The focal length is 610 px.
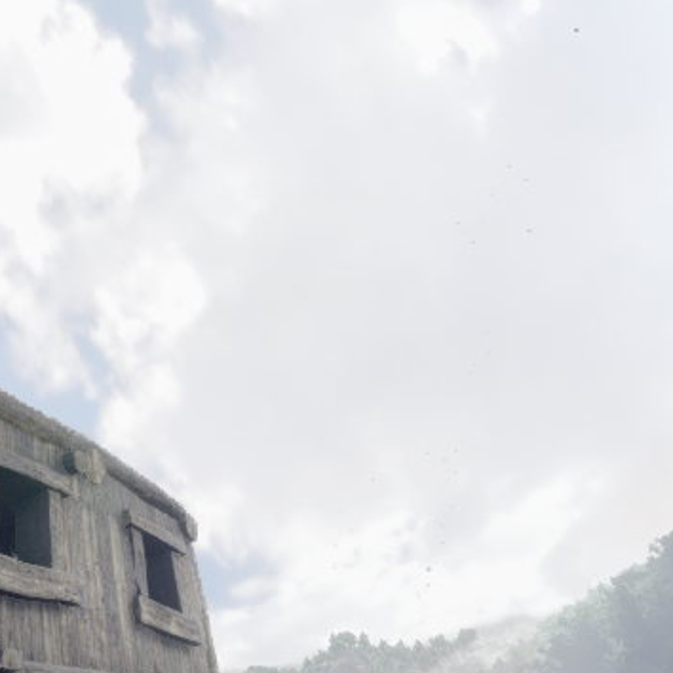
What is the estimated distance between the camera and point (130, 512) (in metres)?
7.37

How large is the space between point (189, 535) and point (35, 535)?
3.07m

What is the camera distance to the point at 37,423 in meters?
6.59

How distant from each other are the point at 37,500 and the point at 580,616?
3013 inches

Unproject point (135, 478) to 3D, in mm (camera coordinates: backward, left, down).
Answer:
(-8022, 2658, 1951)

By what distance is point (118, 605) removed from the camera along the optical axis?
638 centimetres

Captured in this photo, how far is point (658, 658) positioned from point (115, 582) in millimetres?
52983

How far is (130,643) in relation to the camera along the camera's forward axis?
6.23 meters

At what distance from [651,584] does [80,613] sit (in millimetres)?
49646

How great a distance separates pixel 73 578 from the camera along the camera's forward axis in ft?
19.0

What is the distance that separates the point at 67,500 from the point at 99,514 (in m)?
0.54

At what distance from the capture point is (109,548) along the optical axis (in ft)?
22.2

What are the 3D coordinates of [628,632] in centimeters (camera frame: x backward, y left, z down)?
(-4949, -2523, 2583)

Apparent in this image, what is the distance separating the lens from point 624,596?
48686 millimetres

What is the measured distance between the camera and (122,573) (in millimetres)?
6746

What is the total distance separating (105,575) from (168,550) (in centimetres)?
164

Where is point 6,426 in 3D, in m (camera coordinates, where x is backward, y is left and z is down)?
(-6.20, 3.33, 0.97)

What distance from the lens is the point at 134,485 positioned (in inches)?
313
